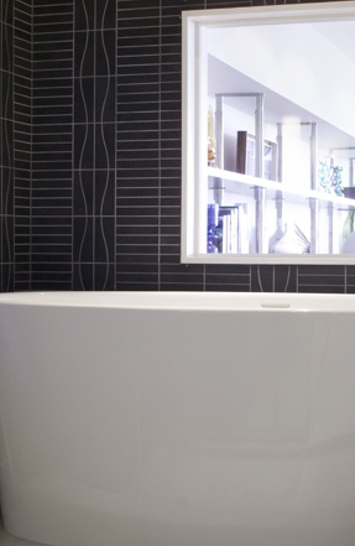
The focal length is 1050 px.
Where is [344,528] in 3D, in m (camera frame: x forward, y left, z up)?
(2.64, -0.43, -0.65)

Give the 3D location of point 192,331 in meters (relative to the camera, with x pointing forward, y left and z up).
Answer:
(2.67, -0.04, -0.15)

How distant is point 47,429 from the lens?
114 inches

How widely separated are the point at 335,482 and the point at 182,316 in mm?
573

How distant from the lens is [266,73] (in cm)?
437

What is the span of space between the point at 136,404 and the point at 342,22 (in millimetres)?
1919

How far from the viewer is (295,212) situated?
486 centimetres

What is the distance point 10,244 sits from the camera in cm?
407

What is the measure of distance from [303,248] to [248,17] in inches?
48.3

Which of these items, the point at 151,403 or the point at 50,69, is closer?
the point at 151,403

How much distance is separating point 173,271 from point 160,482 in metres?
1.33

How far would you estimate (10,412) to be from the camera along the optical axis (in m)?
2.98

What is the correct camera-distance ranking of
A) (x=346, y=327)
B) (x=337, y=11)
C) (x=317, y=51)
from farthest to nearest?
(x=317, y=51)
(x=337, y=11)
(x=346, y=327)

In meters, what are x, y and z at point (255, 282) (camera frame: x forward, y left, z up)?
(3.85, -0.29, -0.04)

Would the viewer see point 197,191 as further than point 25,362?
Yes

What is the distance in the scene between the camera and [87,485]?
288cm

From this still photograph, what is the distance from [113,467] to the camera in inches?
111

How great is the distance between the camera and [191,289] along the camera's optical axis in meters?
3.95

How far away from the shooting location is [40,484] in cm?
298

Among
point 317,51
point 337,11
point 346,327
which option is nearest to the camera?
point 346,327

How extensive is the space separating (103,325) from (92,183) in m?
1.43

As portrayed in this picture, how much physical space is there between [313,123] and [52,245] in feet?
5.42

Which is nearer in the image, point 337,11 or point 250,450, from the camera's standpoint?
point 250,450
